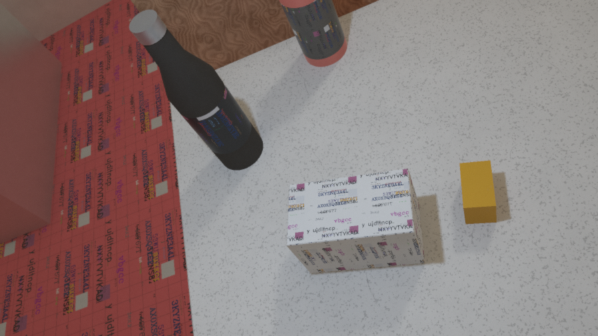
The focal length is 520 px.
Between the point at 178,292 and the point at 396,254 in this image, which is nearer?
the point at 396,254

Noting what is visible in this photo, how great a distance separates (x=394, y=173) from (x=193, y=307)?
273 millimetres

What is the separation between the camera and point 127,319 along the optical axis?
161.5 cm

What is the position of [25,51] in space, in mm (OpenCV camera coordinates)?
(-1150, -489, 2187)

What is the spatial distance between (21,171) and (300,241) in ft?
5.623

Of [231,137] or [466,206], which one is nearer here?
[466,206]

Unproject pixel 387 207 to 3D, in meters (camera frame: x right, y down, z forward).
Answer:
(0.082, 0.036, 0.482)

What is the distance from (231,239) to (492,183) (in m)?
0.297

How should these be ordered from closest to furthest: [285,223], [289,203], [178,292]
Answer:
[289,203], [285,223], [178,292]

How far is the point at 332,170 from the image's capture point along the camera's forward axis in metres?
0.618

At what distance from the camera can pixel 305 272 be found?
561 millimetres

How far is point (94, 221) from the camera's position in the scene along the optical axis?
1.868 metres

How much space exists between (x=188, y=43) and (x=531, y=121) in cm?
57.5

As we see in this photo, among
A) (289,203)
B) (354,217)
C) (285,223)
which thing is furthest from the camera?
(285,223)

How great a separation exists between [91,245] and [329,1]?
4.855 ft

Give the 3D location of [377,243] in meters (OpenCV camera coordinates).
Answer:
(0.073, 0.071, 0.486)

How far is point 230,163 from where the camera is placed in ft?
2.130

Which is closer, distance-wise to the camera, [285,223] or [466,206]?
[466,206]

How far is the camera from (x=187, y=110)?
0.560 meters

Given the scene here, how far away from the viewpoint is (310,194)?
1.695ft

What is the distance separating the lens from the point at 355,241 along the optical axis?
1.586 feet

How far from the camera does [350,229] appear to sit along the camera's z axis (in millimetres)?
482

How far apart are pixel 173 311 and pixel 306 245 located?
3.958 ft
